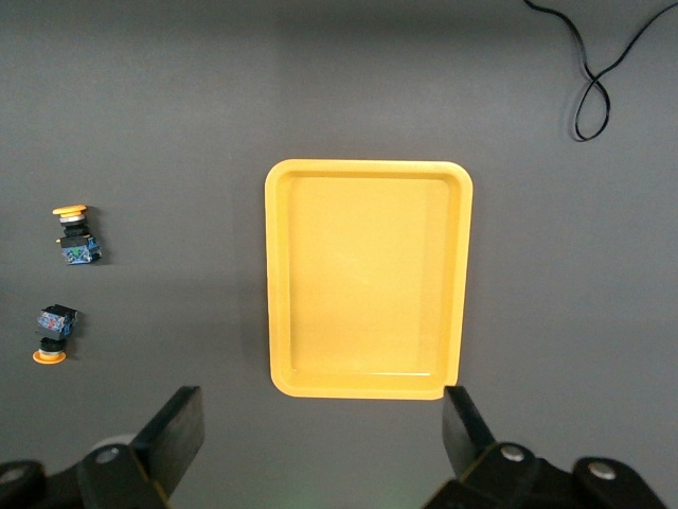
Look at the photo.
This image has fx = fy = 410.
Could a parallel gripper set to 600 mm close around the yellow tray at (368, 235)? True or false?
true
